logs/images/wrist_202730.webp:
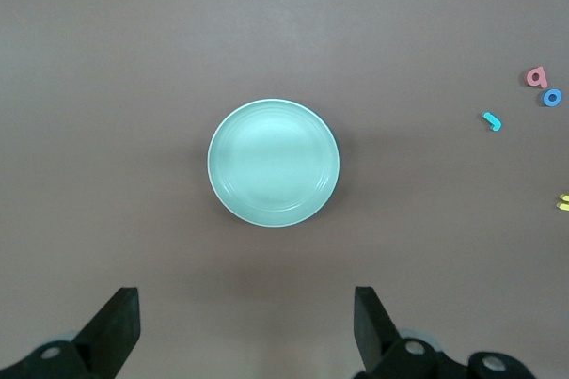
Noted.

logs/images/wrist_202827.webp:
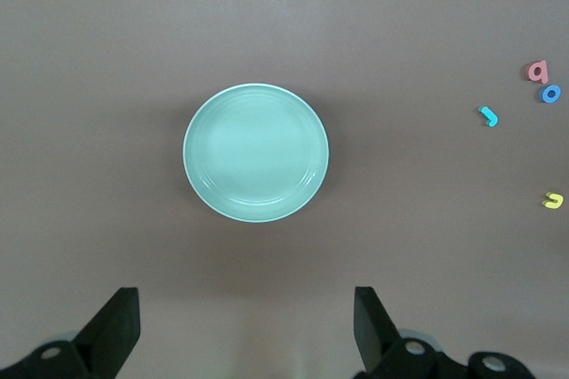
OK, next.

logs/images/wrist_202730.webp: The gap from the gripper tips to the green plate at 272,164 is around 40.4 cm.
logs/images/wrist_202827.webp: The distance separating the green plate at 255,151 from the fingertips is 35.5 cm.
